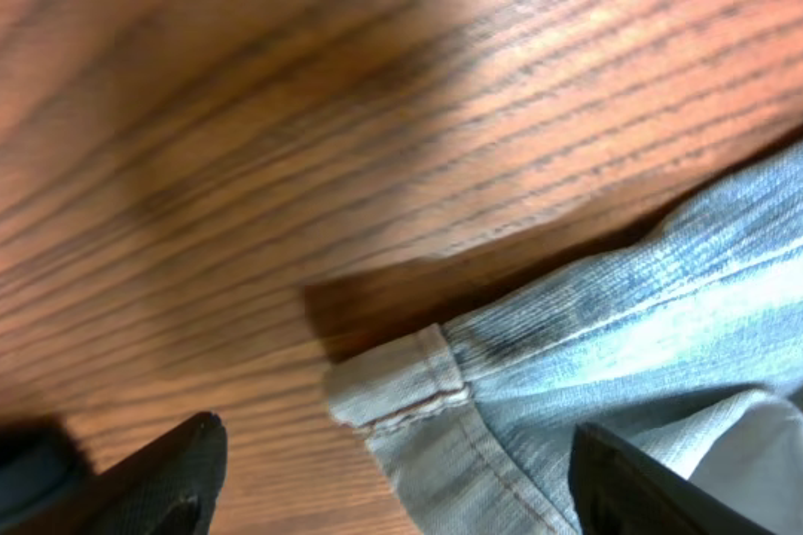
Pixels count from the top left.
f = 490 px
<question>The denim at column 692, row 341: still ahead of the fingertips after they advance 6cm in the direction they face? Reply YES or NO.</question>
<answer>NO.</answer>
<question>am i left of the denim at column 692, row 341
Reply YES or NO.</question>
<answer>YES.</answer>
